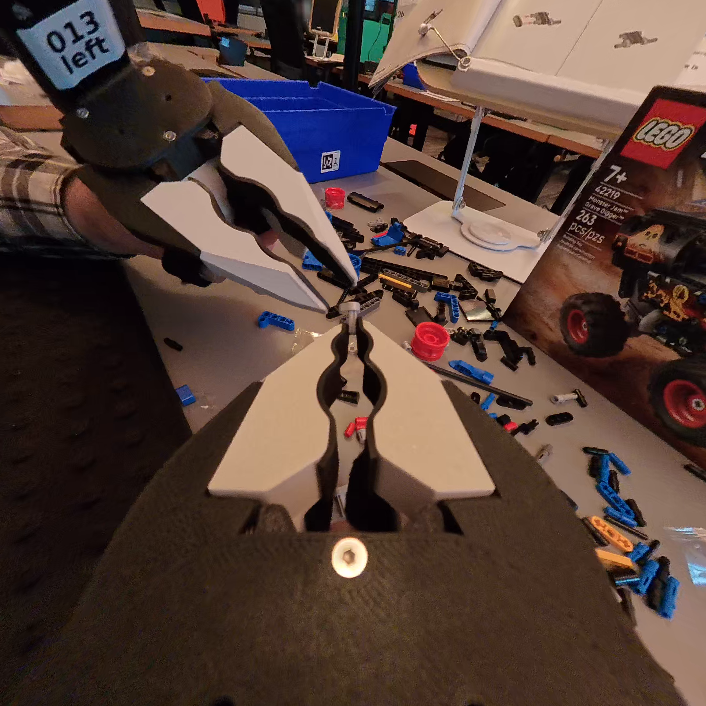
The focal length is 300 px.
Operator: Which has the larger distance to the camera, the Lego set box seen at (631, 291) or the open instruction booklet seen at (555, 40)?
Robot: open instruction booklet
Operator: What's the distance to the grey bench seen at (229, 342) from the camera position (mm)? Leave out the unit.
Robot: 252
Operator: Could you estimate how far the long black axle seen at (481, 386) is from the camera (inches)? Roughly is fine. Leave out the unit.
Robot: 10
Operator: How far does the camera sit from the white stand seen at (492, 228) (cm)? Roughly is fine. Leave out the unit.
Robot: 45
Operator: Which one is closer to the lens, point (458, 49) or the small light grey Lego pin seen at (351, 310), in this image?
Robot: small light grey Lego pin seen at (351, 310)
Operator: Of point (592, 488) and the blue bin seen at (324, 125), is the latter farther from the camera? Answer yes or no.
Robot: Yes.
